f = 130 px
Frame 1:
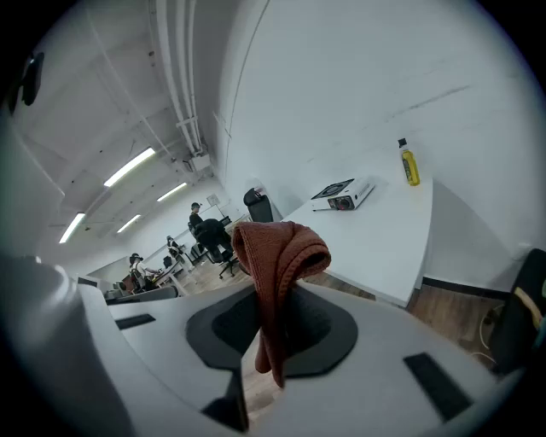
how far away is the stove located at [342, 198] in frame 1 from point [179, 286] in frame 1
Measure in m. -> 3.35 m
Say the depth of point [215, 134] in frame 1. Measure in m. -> 2.26 m
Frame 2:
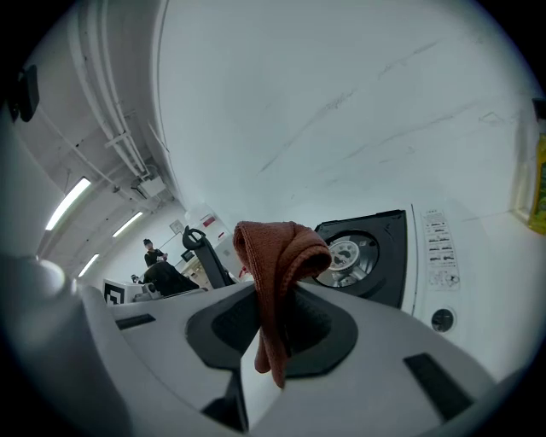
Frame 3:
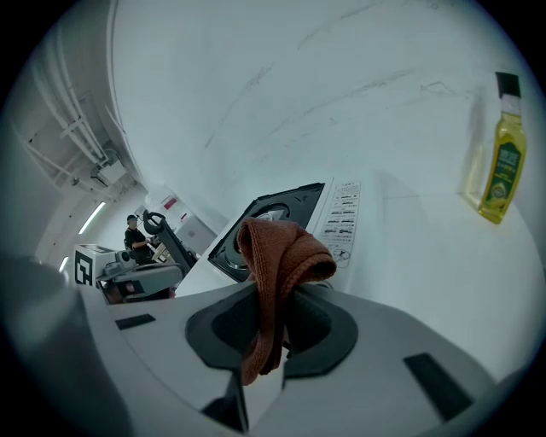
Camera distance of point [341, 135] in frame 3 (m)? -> 0.18 m
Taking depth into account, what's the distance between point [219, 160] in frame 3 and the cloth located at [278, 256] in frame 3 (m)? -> 0.43 m
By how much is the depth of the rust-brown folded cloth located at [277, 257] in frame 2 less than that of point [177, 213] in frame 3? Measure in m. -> 1.08 m
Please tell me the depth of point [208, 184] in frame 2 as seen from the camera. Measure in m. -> 0.90 m
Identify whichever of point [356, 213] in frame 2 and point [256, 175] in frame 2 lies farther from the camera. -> point [256, 175] in frame 2
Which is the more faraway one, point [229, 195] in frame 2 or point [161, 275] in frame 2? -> point [161, 275] in frame 2
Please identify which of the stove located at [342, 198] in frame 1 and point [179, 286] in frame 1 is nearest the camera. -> the stove located at [342, 198] in frame 1
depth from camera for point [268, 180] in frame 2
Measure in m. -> 0.45 m
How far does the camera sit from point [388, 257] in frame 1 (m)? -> 0.24 m
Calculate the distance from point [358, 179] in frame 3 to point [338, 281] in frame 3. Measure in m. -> 0.17 m
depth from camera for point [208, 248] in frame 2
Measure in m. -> 0.72 m
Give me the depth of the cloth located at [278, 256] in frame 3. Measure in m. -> 0.09 m
